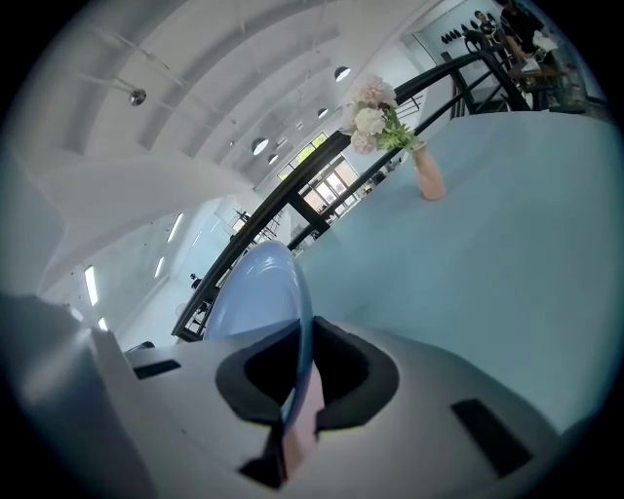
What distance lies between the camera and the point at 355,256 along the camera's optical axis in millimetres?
368

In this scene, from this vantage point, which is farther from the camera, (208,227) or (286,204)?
(208,227)

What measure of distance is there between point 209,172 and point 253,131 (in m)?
2.059

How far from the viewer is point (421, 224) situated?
271 mm

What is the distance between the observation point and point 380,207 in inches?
16.84

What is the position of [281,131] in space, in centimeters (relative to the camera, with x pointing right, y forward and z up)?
(-116.9, 484.4, 444.5)

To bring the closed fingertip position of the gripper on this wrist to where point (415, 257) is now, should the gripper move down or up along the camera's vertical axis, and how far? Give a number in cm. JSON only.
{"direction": "up", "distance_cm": 2.9}

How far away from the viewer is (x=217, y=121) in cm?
263.8

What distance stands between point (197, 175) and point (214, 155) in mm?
1176

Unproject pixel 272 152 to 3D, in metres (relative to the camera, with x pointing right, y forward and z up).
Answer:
(-1.568, 5.290, 3.744)

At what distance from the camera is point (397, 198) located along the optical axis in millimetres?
394

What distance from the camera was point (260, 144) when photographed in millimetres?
3010

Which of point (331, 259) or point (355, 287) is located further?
point (331, 259)

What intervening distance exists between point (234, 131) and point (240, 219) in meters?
2.756

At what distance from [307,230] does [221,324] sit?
1.801 ft

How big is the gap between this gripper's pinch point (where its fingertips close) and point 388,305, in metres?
0.186

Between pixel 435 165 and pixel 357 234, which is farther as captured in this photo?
pixel 357 234

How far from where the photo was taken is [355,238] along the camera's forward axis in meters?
0.421

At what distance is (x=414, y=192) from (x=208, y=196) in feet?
12.862

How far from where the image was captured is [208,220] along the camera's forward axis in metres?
4.228

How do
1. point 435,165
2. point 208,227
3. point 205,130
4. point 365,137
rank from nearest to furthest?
point 365,137, point 435,165, point 205,130, point 208,227

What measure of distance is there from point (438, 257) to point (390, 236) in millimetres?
129

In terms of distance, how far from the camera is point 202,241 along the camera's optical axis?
4306mm

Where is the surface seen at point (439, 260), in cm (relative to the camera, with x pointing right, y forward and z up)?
(21.4, 19.9, -2.7)

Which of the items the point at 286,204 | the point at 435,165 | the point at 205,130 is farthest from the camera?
the point at 205,130

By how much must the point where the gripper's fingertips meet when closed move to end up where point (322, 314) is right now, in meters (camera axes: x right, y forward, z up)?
(0.032, 0.208, -0.105)

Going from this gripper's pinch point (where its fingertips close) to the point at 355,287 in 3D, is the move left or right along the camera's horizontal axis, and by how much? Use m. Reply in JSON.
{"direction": "right", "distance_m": 0.102}
